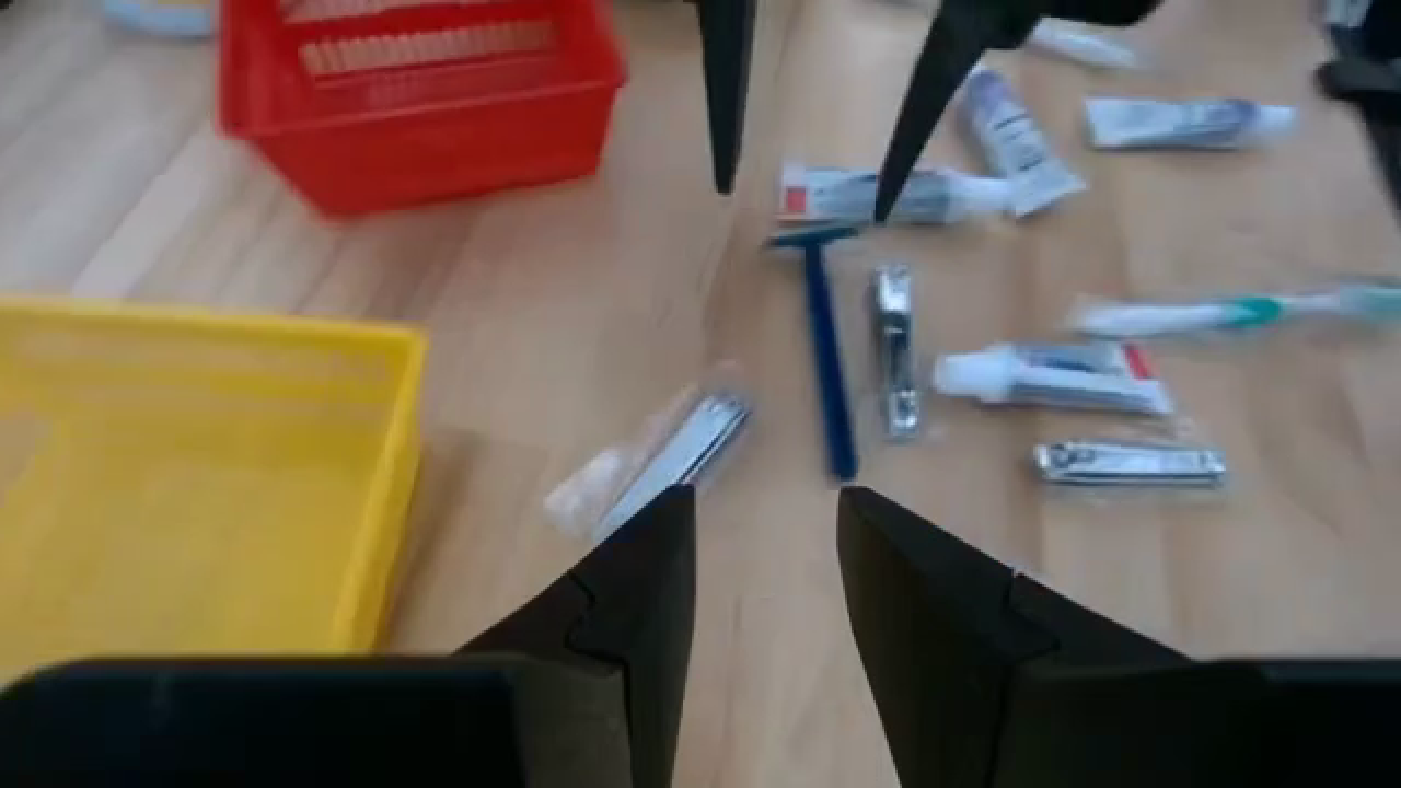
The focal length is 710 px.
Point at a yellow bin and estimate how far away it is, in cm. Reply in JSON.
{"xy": [211, 434], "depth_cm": 24.8}
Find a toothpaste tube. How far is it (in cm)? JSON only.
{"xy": [999, 121], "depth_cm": 34.7}
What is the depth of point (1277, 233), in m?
0.35
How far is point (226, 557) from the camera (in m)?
0.23
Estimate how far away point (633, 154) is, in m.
0.34
